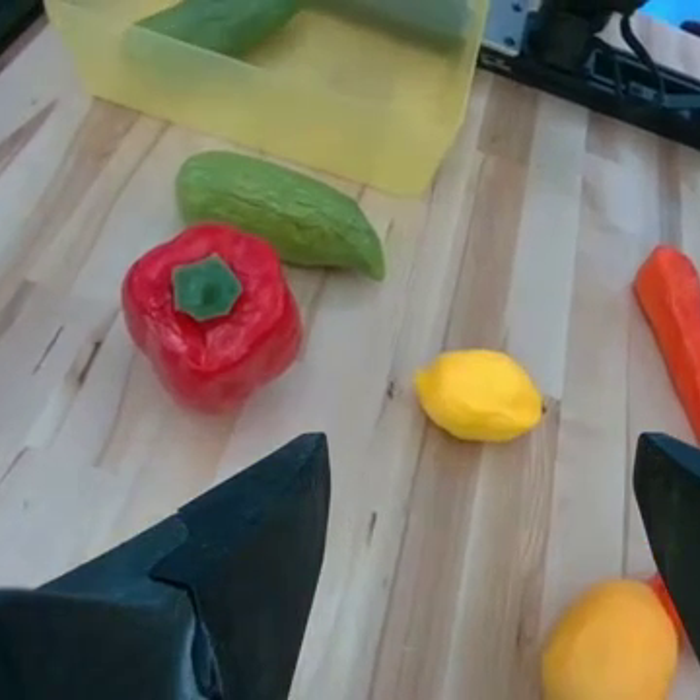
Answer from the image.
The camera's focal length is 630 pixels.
Is this statement true or false: the lemon at pixel (x=479, y=395) is not to the left of the red pepper at pixel (x=210, y=310)?

True

A sideways reach starts at the green cucumber at pixel (x=240, y=191) and ends at the lemon at pixel (x=479, y=395). Which image direction is that, right or left?

Right

